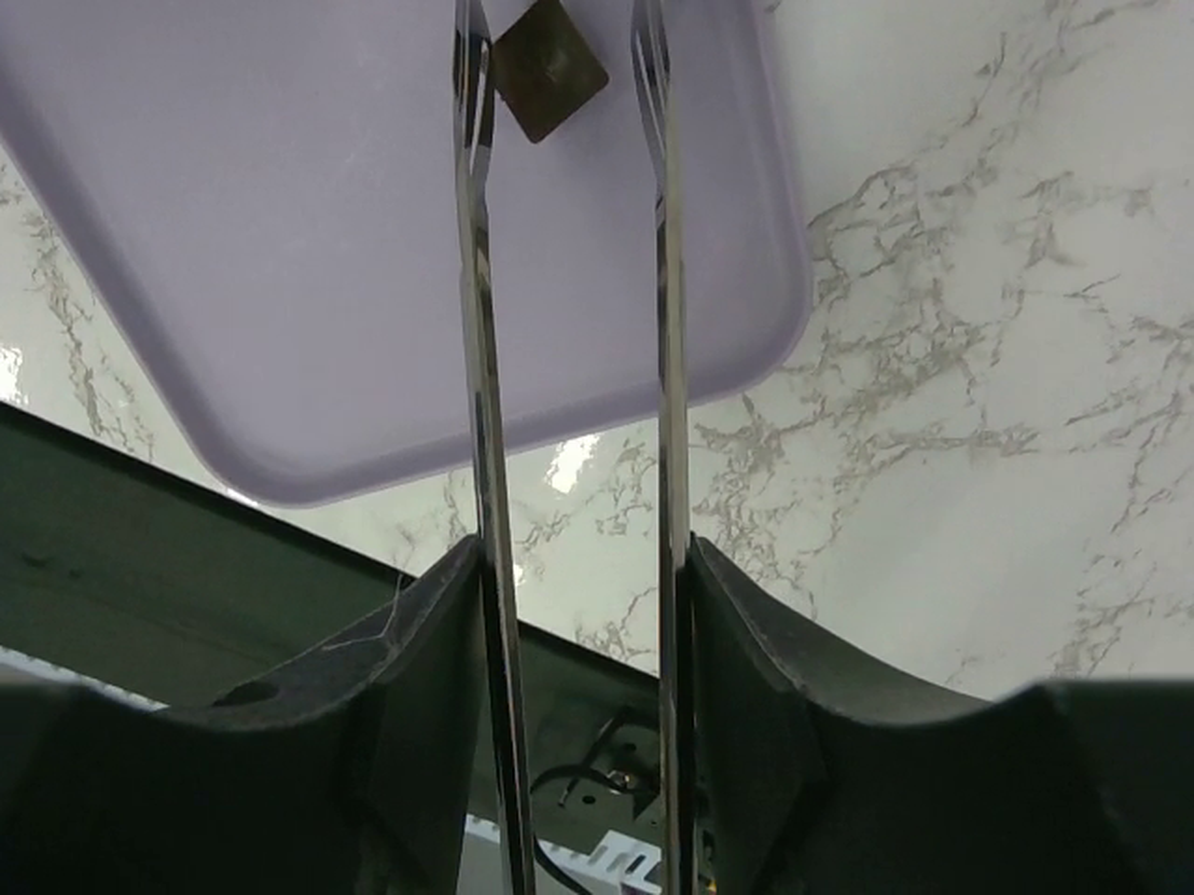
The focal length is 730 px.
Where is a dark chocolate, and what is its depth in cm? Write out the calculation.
Pixel: (547, 69)
Opposite edges: (500, 97), (585, 40)
Size in pixels = √((585 - 500)² + (97 - 40)²) = 102 px
Actual size ≈ 2.7 cm
Depth = focal length × actual size / size in pixels = 730 × 2.7 / 102 = 19.3 cm
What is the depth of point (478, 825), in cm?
36.0
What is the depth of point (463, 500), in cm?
28.0
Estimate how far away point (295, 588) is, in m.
0.300
